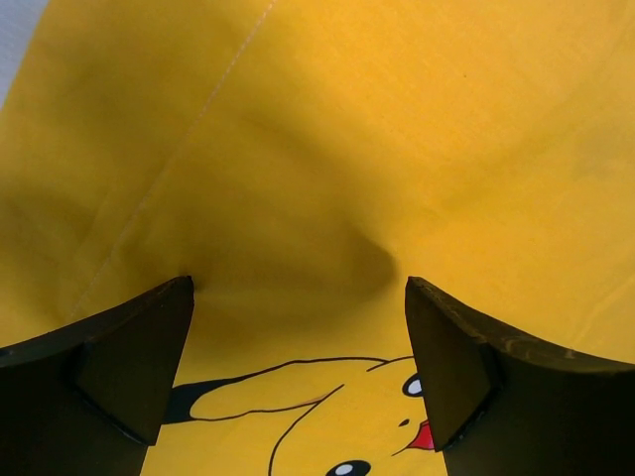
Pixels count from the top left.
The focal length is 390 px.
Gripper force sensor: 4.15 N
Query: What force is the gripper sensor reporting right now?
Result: The gripper force sensor reads 4.15 N.
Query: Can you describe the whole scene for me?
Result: A yellow cloth with a line of stitching fills most of the view, with a bit of a pale surface showing at the top left corner. Two dark gripper fingers reach in from the lower left and right, and part of a cartoon face with black outlines is printed between them. Soft shadows fall across the cloth.
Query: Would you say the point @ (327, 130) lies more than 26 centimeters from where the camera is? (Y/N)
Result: N
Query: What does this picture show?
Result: It shows a close-up of yellow fabric with a cartoon character printed on it, seen between two dark gripper fingers.
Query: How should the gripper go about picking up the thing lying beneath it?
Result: Pinch a fold of the fabric gently between the fingers and lift slowly so it doesn't snag.
